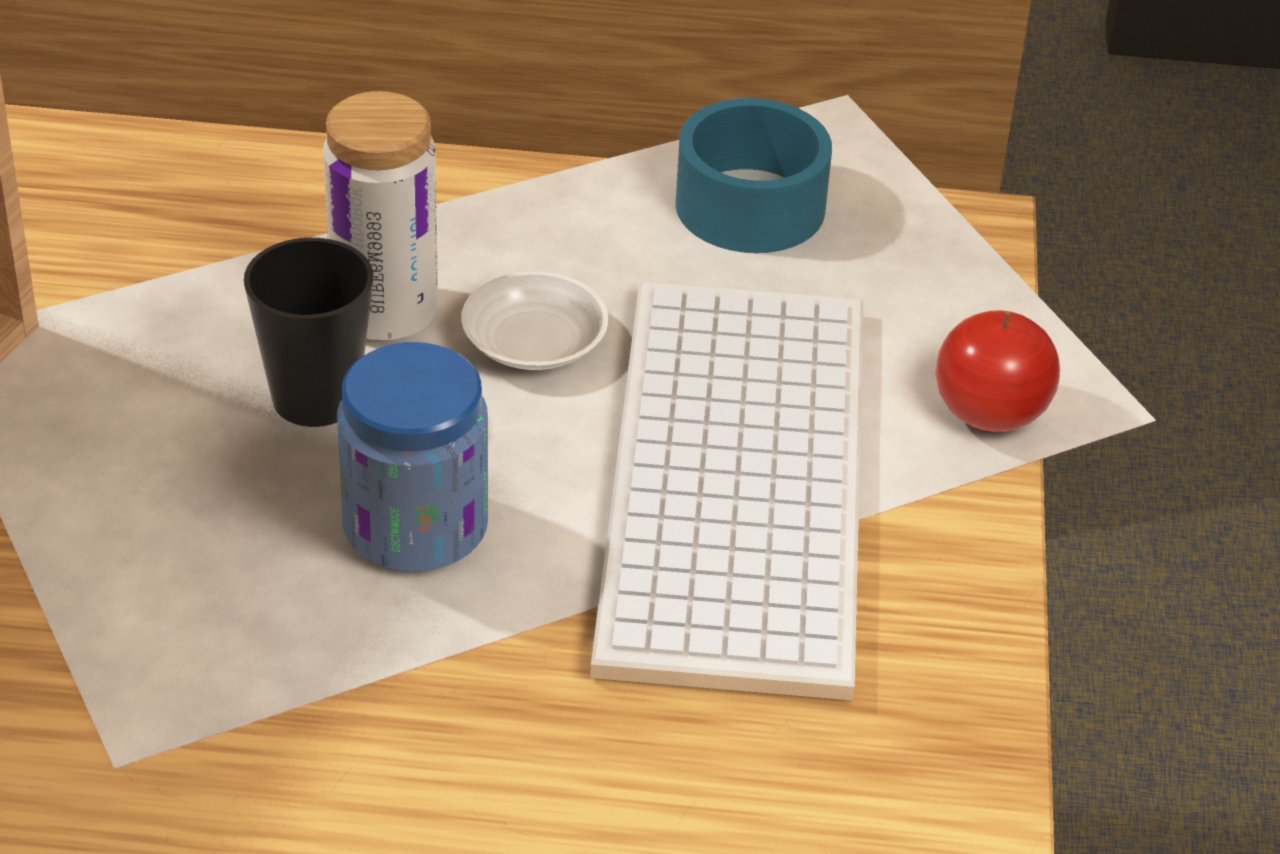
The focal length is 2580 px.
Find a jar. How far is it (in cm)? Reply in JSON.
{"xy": [386, 204], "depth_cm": 139.3}
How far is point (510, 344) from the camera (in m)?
1.461
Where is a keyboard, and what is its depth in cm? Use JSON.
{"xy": [736, 495], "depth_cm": 136.2}
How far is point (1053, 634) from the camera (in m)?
2.180
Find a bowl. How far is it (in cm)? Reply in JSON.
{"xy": [534, 319], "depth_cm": 147.8}
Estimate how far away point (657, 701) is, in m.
1.271
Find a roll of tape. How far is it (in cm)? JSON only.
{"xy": [760, 148], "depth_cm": 158.8}
